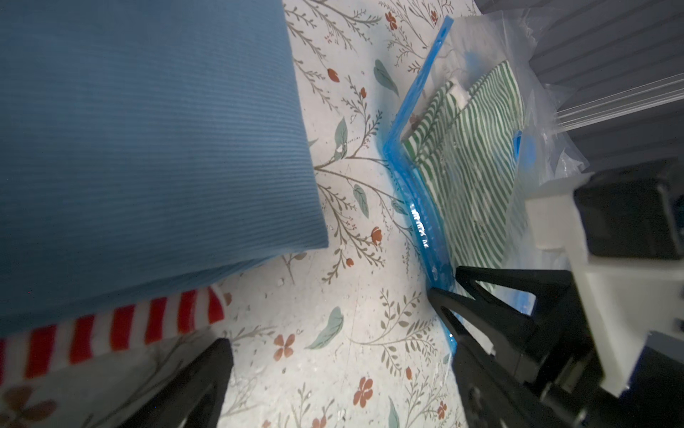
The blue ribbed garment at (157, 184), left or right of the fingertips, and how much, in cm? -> 4.7 cm left.
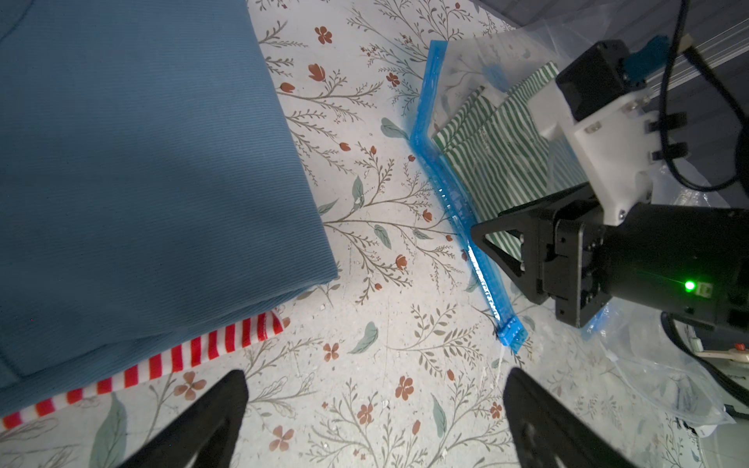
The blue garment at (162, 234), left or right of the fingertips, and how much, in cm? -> 9.9 cm left.
